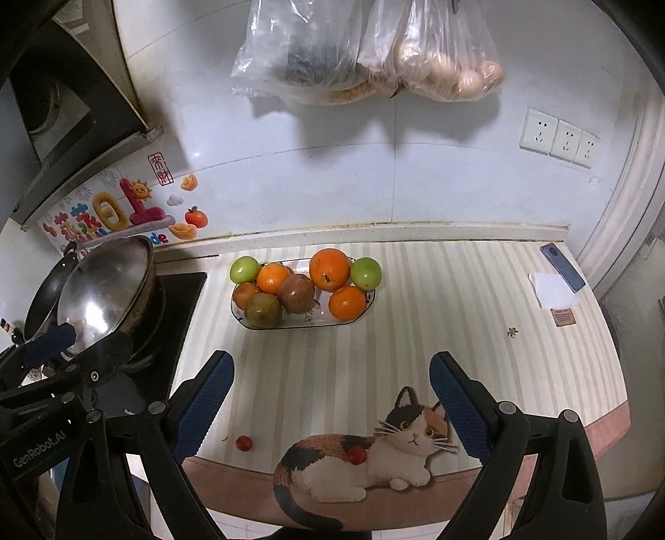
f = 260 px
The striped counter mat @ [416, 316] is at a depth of 45.1cm.
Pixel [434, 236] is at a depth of 55.5cm.
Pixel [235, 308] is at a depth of 47.1cm.
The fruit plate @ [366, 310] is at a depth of 45.8cm.
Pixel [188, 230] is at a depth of 56.9cm.
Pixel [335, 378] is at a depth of 39.8cm.
